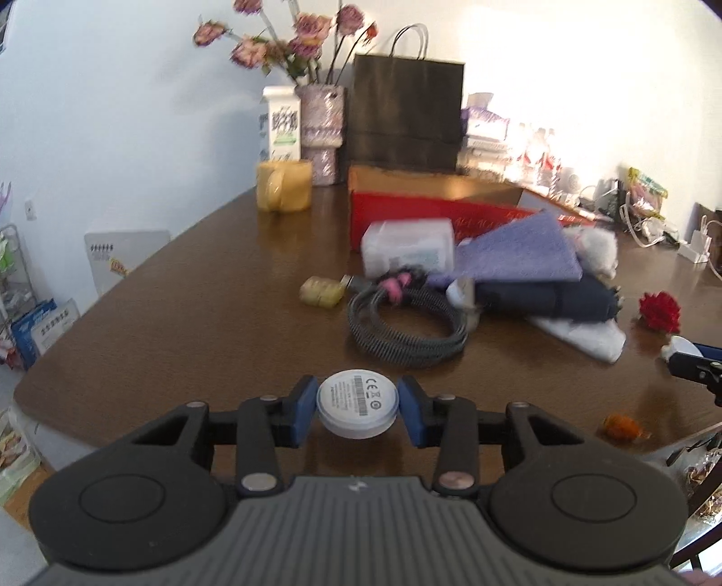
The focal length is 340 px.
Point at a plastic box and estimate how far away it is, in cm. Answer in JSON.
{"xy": [424, 243], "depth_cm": 29.5}
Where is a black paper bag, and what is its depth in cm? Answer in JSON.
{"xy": [404, 104], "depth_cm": 65.6}
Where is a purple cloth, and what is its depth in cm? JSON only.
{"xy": [530, 249], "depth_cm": 28.3}
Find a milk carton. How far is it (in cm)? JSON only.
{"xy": [279, 127], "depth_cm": 62.9}
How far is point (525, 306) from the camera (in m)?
0.254
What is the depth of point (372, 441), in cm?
16.2
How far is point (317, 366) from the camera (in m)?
0.211
